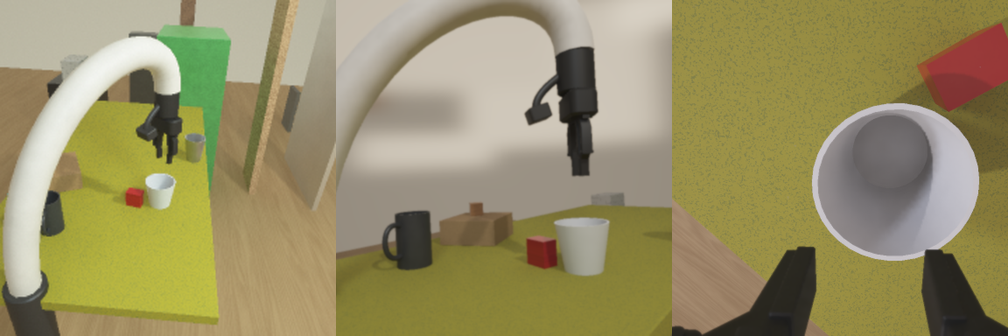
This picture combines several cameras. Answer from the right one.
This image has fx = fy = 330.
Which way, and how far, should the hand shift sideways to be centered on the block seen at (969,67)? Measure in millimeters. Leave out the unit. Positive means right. 56
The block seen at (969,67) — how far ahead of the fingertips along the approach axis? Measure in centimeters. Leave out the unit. 10.9
